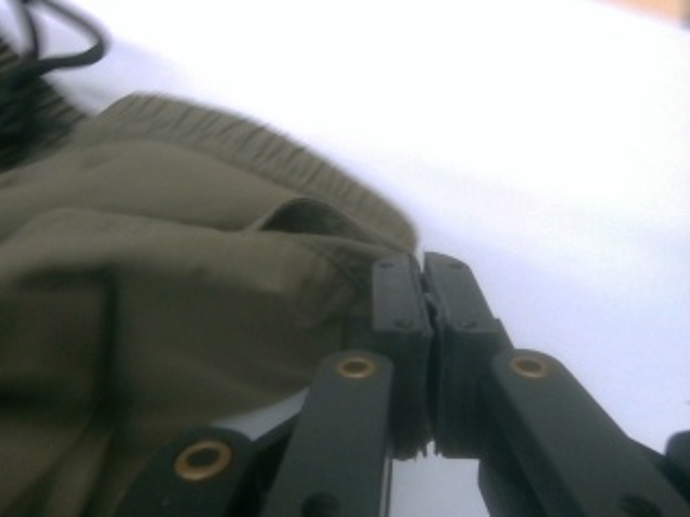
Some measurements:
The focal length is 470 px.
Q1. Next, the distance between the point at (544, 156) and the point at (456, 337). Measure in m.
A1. About 0.204 m.

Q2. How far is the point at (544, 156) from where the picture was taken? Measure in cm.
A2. About 24.7 cm.

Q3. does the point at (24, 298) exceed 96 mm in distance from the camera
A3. Yes.

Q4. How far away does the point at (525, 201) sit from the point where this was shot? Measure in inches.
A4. About 9.2 in.

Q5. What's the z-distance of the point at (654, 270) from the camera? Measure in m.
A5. About 0.220 m.

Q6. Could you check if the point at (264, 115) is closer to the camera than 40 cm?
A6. Yes.

